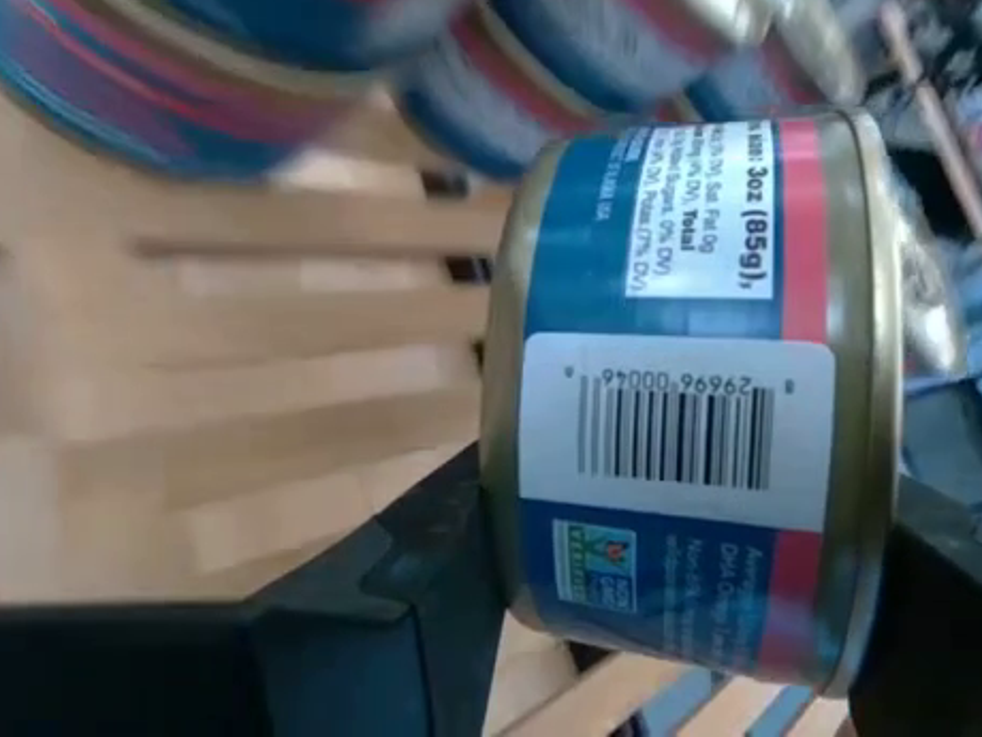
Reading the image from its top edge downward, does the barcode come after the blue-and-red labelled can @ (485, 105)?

yes

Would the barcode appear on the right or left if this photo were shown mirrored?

left

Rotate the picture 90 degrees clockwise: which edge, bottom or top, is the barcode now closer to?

bottom

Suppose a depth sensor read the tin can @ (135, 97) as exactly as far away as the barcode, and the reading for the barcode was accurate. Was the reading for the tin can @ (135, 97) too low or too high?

too low

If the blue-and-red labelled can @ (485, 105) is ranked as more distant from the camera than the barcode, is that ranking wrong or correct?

correct

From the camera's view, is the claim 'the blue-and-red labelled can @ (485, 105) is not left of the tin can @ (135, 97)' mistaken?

no

